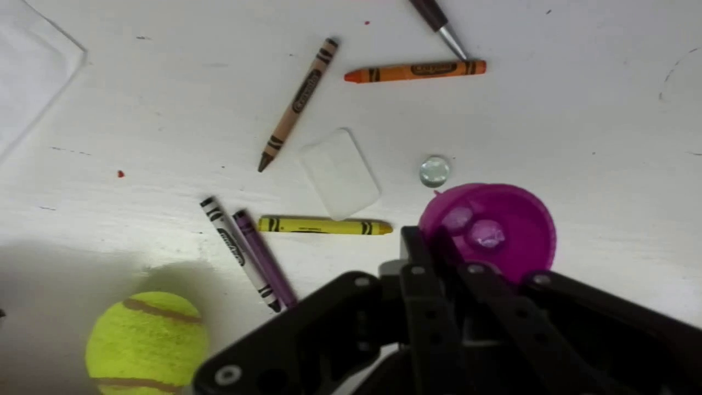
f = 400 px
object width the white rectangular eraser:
3.7 cm
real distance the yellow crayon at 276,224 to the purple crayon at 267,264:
2.9 cm
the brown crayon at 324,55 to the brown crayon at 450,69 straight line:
7.9 cm
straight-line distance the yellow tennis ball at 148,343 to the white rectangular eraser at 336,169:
14.7 cm
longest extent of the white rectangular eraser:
5.3 cm
